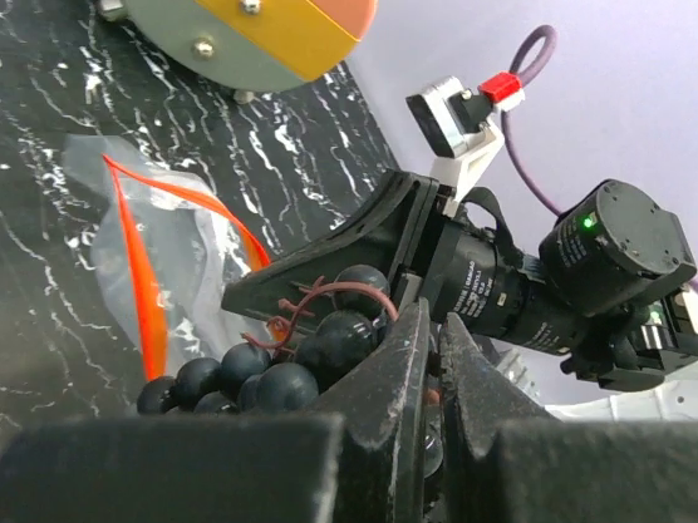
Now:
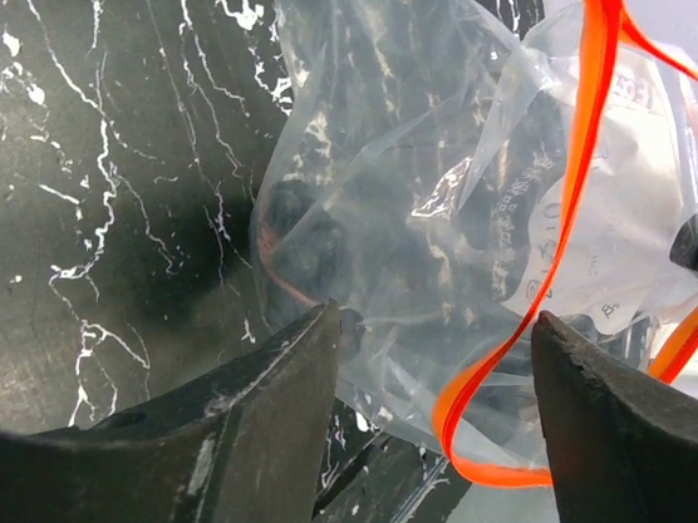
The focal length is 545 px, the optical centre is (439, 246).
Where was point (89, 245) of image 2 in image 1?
out of view
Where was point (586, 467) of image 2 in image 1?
on the gripper
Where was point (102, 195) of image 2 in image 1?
out of view
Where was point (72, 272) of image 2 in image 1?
out of view
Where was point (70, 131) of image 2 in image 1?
out of view
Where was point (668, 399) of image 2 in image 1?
on the gripper
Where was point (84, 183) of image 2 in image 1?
out of view
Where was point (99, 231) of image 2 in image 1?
out of view
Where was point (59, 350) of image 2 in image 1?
out of view
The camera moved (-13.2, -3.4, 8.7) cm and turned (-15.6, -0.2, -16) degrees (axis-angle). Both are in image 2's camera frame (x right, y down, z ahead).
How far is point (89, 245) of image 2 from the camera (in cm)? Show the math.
In image 1: out of view, so can't triangulate
Depth by eye ≈ 25.5 cm
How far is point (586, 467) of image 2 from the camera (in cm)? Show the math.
In image 1: it moves with the camera, so can't triangulate
Depth by eye ≈ 8.5 cm
